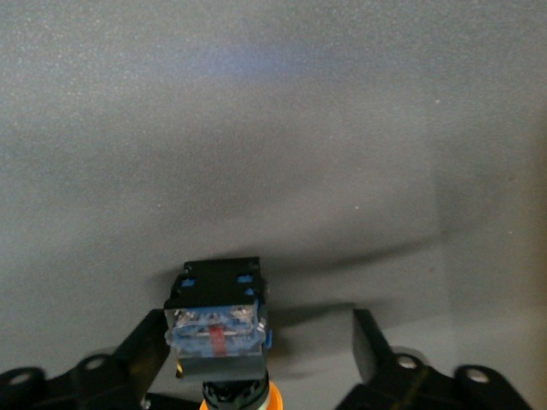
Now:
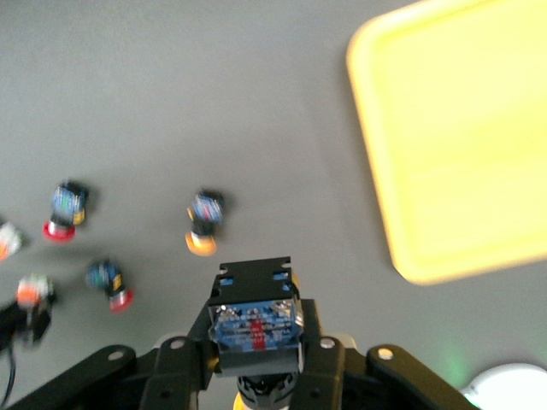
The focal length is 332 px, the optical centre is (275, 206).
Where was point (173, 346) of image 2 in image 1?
on the gripper
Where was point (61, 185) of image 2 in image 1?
out of view
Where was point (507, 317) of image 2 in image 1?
out of view
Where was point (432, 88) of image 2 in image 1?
out of view
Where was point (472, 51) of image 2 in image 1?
out of view
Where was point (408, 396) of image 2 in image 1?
on the gripper
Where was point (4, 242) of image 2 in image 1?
out of view
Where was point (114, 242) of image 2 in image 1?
out of view
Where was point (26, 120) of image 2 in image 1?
out of view
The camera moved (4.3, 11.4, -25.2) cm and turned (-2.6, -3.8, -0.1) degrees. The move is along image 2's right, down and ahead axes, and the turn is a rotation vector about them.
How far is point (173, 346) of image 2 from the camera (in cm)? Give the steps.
Match in image 1: it moves with the camera, so can't triangulate
Depth ≈ 11.6 cm
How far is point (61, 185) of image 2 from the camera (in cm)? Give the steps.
Match in image 1: out of view, so can't triangulate
Depth ≈ 42.2 cm
